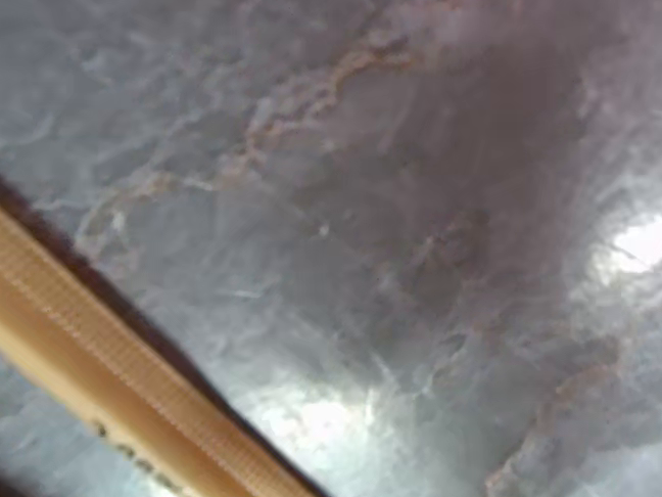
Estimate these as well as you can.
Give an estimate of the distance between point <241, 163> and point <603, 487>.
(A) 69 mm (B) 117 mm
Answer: (A) 69 mm
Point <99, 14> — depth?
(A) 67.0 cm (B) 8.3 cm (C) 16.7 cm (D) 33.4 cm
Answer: (B) 8.3 cm
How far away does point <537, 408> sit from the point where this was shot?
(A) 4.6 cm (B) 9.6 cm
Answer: (B) 9.6 cm
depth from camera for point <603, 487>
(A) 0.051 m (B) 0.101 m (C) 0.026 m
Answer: (B) 0.101 m
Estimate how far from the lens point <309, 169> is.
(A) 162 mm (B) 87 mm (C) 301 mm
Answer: (B) 87 mm
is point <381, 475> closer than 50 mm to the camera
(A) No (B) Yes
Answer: (A) No
